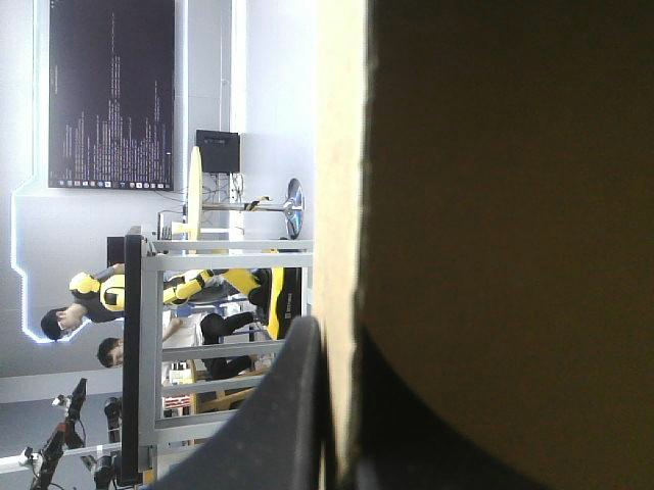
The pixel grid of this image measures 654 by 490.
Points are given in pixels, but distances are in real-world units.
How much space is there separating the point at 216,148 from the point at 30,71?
6.148 feet

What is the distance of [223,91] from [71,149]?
5.398 ft

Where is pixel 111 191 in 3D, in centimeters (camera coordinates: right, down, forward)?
(-217.6, -29.4, 524.4)

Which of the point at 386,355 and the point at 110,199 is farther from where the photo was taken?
the point at 110,199

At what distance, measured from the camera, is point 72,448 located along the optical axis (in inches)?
76.70

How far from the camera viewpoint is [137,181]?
17.329 ft

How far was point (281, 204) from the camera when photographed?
362.6 centimetres

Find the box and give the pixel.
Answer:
(491, 204)

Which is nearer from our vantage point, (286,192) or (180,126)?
(286,192)

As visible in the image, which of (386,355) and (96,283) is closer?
(386,355)

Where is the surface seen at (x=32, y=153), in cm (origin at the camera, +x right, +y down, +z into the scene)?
(-284.0, -64.9, 499.1)

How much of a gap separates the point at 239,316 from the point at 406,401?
3.52 m

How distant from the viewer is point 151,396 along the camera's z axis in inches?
59.34

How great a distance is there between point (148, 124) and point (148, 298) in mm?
4165

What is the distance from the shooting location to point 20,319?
506.8cm

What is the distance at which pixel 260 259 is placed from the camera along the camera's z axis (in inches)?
65.74

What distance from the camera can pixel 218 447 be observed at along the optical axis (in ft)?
0.22

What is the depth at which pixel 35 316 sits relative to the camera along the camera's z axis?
5.10 metres
